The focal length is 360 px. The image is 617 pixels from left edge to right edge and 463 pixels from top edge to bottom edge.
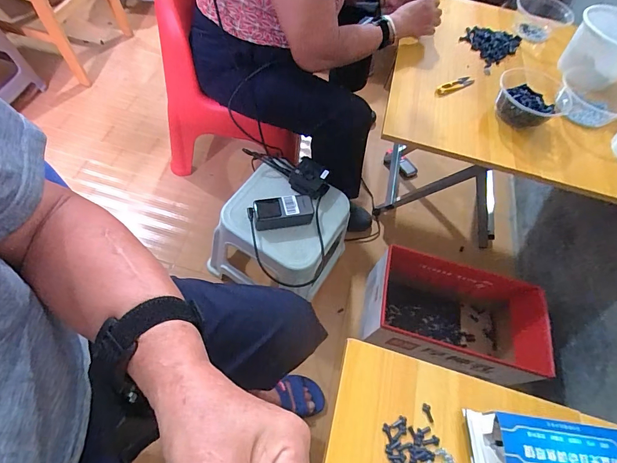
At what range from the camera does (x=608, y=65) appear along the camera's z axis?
2.667 ft

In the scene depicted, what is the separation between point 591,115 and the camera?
2.553 feet

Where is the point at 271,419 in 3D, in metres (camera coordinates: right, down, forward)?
(-0.022, 0.104, 0.208)

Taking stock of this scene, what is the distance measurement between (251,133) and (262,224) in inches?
12.57

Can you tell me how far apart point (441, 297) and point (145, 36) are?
165.3 centimetres

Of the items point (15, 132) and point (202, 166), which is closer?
point (15, 132)

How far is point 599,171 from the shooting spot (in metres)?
0.71

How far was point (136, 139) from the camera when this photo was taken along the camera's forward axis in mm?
1262

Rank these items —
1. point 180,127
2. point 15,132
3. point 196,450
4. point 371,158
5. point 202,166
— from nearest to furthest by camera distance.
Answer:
point 196,450 < point 15,132 < point 180,127 < point 202,166 < point 371,158

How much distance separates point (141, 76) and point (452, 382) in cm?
158.2

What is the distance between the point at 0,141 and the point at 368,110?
29.06 inches

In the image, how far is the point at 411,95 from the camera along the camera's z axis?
2.553 feet

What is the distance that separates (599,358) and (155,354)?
953mm

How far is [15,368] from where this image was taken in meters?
0.26

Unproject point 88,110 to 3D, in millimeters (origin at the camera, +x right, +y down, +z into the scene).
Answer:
(-856, -470, 1319)

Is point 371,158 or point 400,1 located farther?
point 371,158

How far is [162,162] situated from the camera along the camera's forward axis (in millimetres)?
1215

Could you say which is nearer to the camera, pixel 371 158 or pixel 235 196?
pixel 235 196

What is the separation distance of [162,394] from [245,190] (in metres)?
0.69

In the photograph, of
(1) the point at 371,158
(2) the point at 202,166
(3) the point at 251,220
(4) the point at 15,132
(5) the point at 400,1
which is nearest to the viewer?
(4) the point at 15,132

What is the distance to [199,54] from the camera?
0.89m

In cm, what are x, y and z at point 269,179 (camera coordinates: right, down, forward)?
(-10.3, -13.3, 89.8)

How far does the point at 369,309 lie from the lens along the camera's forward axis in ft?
3.08
